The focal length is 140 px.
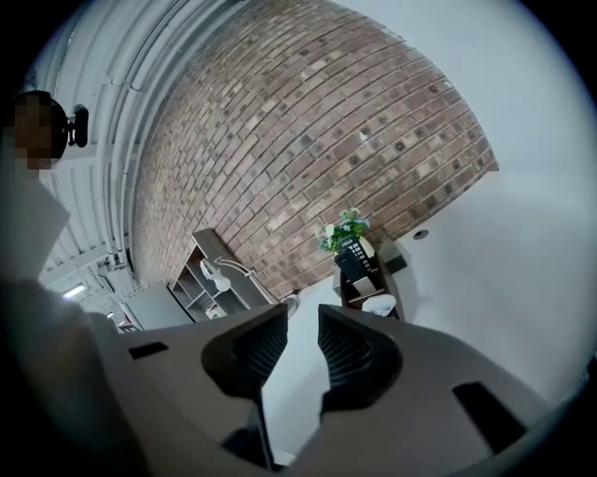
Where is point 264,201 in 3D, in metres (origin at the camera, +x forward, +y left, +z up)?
(0.612, 0.168, 0.160)

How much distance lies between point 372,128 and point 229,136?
0.63m

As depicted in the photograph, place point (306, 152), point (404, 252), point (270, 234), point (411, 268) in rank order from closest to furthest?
point (411, 268) < point (404, 252) < point (306, 152) < point (270, 234)

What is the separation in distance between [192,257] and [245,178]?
58.4 centimetres

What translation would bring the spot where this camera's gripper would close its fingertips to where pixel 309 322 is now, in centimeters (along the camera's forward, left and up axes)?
(33.4, -3.2, -24.1)

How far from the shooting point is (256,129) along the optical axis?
0.51 meters

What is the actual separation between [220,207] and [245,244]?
246 mm

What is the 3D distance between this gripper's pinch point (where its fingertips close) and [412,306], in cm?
29.9

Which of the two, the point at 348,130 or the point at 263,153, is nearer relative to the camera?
the point at 348,130

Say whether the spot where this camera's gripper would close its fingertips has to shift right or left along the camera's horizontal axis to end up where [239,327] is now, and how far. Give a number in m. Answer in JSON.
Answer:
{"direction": "left", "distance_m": 0.024}

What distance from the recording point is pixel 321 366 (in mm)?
260

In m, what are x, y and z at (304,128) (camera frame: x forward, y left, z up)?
(0.468, -0.010, 0.424)

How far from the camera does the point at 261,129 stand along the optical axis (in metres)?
0.51

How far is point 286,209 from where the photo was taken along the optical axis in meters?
0.60

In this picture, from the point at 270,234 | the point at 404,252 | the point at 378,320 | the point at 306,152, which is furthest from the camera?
the point at 270,234

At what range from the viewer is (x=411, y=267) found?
0.34m

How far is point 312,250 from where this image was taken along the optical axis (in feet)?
2.05

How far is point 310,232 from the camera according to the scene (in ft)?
1.97

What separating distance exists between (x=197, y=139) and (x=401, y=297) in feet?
3.73

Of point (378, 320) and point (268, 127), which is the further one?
point (268, 127)

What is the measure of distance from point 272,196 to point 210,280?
0.69m

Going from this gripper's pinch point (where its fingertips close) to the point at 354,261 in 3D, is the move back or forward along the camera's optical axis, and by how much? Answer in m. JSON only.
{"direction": "forward", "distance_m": 0.171}

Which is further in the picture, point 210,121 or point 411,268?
point 210,121

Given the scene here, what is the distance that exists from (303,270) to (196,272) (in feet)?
2.24

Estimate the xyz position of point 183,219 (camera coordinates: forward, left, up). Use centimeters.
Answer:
(82.1, 83.6, 12.6)

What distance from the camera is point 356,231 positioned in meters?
0.41

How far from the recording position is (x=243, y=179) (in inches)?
23.75
